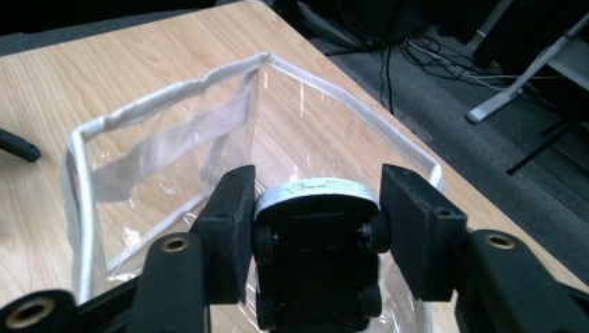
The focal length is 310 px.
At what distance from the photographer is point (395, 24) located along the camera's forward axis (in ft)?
4.636

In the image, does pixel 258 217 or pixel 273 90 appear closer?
pixel 258 217

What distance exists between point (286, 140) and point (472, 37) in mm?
1829

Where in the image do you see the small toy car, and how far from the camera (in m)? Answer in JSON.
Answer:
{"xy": [315, 262], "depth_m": 0.093}

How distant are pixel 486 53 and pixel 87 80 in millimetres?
1894

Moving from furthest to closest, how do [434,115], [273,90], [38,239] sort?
[434,115], [273,90], [38,239]

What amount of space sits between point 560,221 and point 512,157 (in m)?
0.312

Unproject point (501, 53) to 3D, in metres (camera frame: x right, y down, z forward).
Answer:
(1.113, -0.606, 1.625)

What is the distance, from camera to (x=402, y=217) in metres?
0.085

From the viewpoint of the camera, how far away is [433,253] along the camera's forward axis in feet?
0.233

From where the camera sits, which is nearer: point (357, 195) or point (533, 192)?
point (357, 195)

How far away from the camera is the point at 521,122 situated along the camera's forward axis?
4.927 ft

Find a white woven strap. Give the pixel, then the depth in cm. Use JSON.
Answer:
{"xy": [171, 142], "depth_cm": 23.2}

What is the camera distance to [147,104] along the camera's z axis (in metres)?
0.156

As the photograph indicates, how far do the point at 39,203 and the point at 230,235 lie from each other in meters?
0.334

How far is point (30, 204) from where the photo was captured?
11.75 inches

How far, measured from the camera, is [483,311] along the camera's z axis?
6.3 cm

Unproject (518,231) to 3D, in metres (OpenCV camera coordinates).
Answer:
(0.286, 0.083, 0.387)

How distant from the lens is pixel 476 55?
5.527ft
